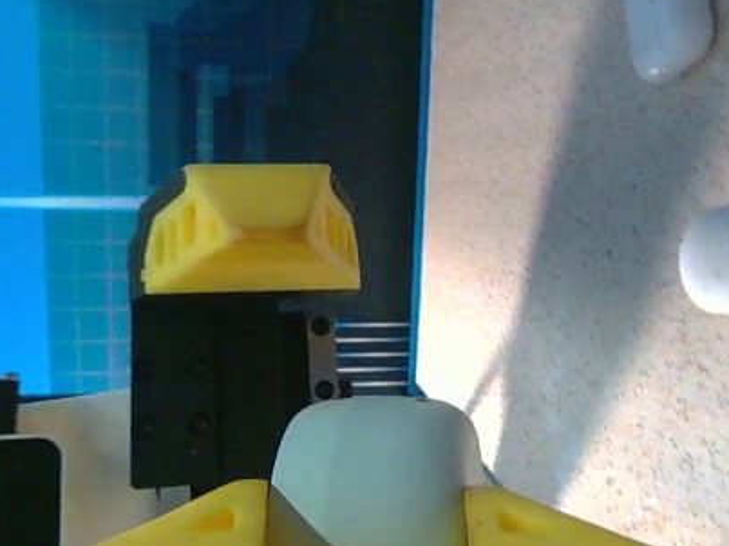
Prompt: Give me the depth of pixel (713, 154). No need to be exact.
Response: 30 cm.

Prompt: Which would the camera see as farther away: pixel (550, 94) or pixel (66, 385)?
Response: Pixel (66, 385).

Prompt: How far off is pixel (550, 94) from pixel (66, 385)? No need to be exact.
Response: 62 cm.

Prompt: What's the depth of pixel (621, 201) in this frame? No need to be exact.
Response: 38 cm.

